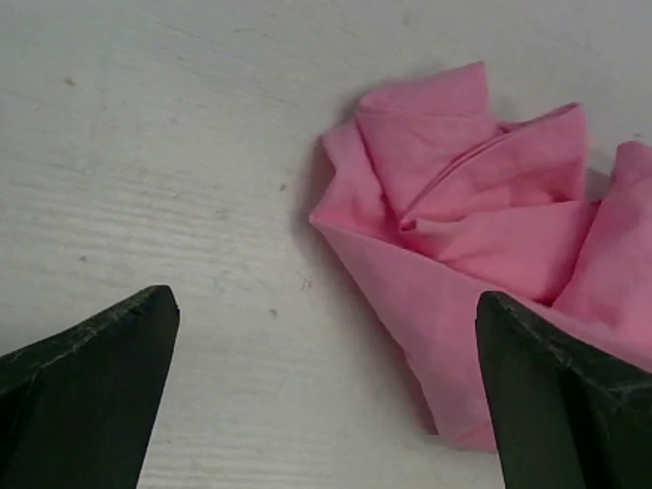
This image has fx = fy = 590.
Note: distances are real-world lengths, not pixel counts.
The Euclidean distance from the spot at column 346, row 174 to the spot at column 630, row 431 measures 20 centimetres.
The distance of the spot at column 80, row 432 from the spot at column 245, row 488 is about 16 centimetres.
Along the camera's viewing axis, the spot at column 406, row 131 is 27 centimetres out.
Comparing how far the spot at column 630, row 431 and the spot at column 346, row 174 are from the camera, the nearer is the spot at column 630, row 431.
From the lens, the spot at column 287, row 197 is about 26 centimetres away.
